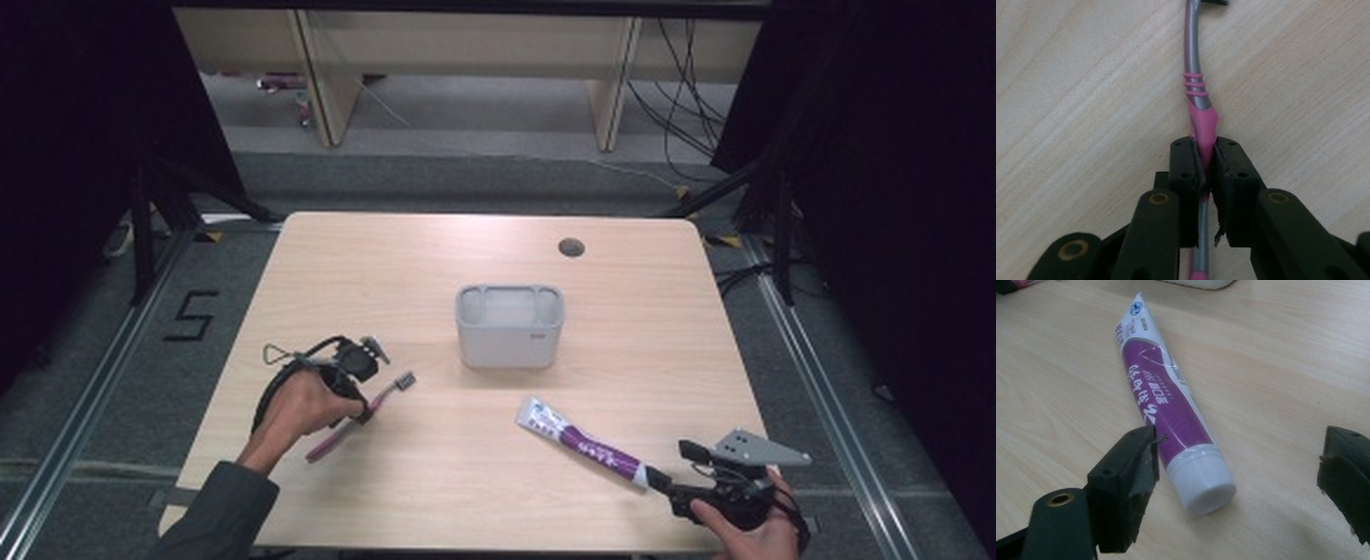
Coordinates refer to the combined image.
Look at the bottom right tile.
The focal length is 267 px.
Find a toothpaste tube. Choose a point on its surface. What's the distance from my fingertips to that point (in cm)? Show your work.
Where the fingertips would meet: pixel (1236, 439), depth ≈ 11.2 cm
Toothpaste tube: pixel (1165, 406), depth ≈ 14.6 cm
Forward = object depth − fingertip depth = 14.6 − 11.2 = 3.4 cm
Right of the fingertips ≈ -3.6 cm
Down from the fingertips ≈ -1.6 cm
Straight-line distance = √(forward² + right² + down²) = √(3.4² + (-3.6)² + (-1.6)²) = 5.2 cm
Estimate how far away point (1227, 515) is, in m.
0.137
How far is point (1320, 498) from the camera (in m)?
0.135
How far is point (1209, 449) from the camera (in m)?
0.128
